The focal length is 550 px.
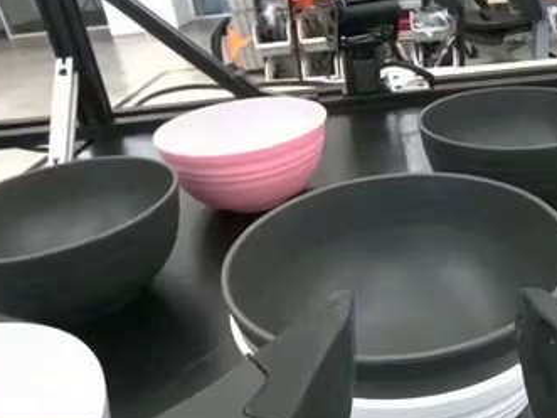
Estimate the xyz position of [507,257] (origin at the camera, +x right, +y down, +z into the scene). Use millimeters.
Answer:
(116, 24, 262)

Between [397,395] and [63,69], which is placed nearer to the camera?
[397,395]

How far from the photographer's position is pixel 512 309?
25.3cm

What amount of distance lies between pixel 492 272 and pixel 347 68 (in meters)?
0.507

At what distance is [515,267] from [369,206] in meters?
0.088

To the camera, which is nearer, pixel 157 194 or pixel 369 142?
pixel 157 194

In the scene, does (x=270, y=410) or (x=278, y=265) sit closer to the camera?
(x=270, y=410)

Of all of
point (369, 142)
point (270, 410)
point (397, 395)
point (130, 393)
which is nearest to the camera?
point (270, 410)

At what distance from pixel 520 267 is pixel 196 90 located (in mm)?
790

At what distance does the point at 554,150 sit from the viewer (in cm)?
34.4

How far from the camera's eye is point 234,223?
49.6 cm

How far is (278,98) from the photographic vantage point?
56.7 cm

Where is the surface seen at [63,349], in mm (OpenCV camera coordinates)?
(-92, 62, 258)

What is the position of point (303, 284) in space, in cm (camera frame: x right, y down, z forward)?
(1.5, 4.1, 29.8)

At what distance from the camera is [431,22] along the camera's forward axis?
2384 mm

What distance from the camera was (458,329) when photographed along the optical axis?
0.271m

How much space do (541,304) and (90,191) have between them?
417 millimetres

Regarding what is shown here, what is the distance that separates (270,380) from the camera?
0.225 feet

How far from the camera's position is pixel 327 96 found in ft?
2.494

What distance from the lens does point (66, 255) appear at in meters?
0.333

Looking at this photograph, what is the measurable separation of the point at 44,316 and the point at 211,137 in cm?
25.0

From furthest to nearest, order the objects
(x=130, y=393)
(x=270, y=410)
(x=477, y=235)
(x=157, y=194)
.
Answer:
1. (x=157, y=194)
2. (x=130, y=393)
3. (x=477, y=235)
4. (x=270, y=410)

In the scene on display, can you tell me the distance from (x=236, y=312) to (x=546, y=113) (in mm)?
376
